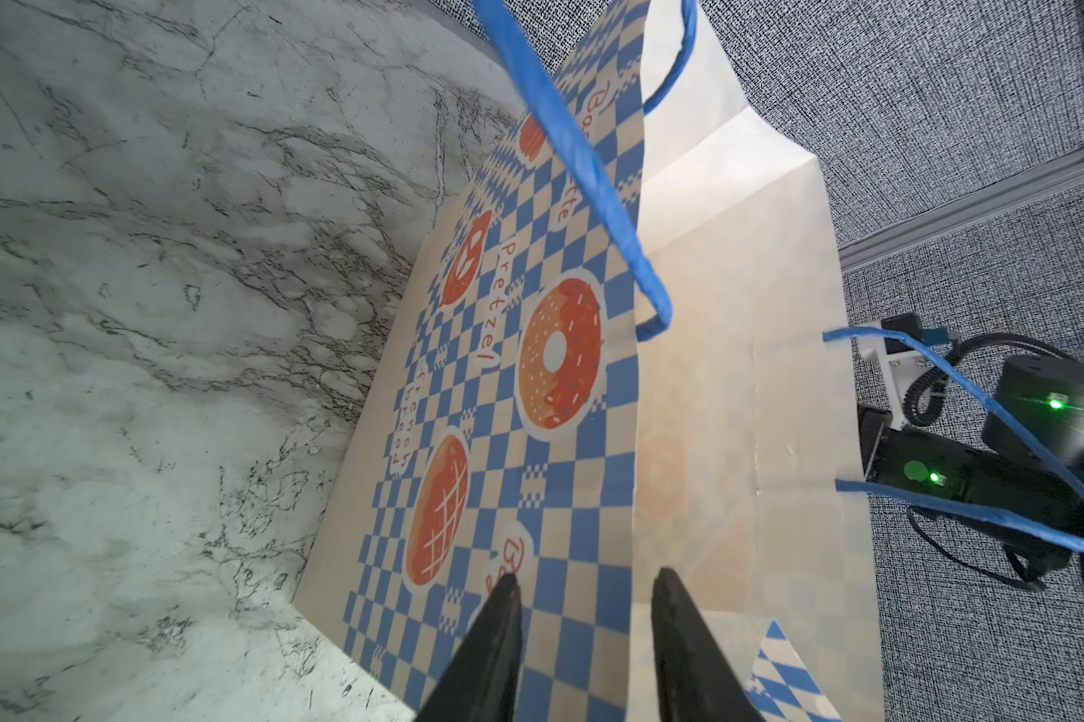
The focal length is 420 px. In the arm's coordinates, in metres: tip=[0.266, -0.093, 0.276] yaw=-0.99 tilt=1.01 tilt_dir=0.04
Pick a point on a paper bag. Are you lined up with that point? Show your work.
Paper bag: pixel (552, 358)
Spot straight below the gripper: (579, 584)
Error right in the picture ≈ 0.005 m (as if seen from straight overhead; perspective puts the point's pixel left of the landing spot)
Error up in the picture ≈ 0.055 m
Picture right, in the arm's axes = (cos(yaw), sin(yaw)) = (cos(-0.99), sin(-0.99)) = (0.549, -0.836)
Picture up, in the arm's axes = (-sin(yaw), cos(yaw)) = (0.836, 0.549)
Move = error right * picture right + error up * picture up = 0.005 * (0.549, -0.836) + 0.055 * (0.836, 0.549) = (0.049, 0.026) m
New position = tip + move = (0.266, -0.093) + (0.049, 0.026) = (0.315, -0.067) m
Length of the move = sqrt(0.049^2 + 0.026^2) = 0.055 m
Lined up (within 0.02 m)? 0.055 >= 0.02, so no
